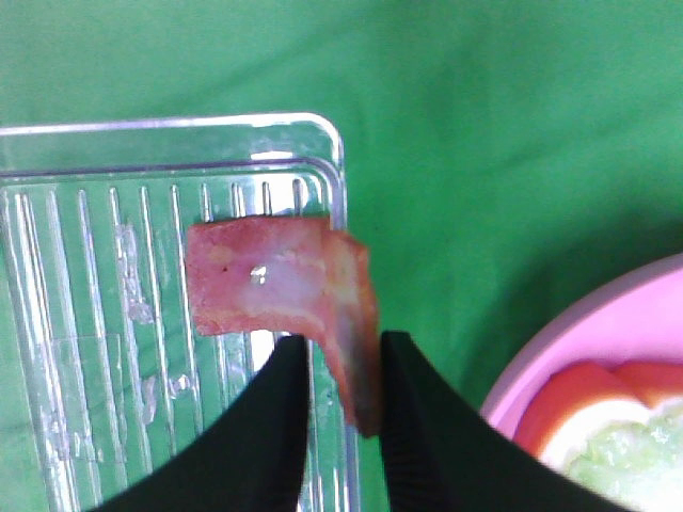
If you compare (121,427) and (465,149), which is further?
(121,427)

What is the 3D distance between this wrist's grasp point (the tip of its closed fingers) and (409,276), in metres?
0.078

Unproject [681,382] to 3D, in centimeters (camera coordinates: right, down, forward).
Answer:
(11.7, 5.1, 18.2)

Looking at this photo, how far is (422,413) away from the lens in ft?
0.276

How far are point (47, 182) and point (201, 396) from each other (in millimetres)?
96

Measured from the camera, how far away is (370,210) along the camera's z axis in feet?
0.619

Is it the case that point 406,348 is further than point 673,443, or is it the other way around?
point 673,443

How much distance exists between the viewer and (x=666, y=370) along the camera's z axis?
188 mm

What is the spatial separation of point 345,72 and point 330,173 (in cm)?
3.5

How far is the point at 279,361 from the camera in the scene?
102 mm

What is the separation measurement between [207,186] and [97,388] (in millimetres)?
90

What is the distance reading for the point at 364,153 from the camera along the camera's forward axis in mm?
185

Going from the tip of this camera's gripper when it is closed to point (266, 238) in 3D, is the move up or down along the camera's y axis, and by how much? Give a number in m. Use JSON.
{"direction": "up", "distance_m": 0.030}

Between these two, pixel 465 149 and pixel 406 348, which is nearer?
pixel 406 348

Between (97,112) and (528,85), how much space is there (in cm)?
14.9

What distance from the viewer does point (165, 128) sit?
0.185 metres

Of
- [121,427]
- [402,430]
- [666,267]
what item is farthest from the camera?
[121,427]

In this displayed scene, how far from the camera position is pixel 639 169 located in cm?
18.5

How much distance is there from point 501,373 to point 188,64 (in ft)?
0.521

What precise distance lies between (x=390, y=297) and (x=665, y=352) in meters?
0.100

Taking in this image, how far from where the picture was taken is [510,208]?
188 millimetres

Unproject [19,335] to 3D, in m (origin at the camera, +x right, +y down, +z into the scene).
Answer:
(-0.120, 0.039, 0.201)

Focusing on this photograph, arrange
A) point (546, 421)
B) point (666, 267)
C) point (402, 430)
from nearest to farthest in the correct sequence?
point (402, 430) → point (666, 267) → point (546, 421)

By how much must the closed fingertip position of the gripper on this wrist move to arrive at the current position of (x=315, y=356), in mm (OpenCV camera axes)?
(-9, 15, 78)

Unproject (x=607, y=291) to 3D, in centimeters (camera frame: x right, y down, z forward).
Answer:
(8.9, 2.0, 17.6)

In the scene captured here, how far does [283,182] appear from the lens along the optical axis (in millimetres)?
187

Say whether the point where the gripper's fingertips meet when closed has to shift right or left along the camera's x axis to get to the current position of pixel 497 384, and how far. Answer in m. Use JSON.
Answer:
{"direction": "right", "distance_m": 0.054}
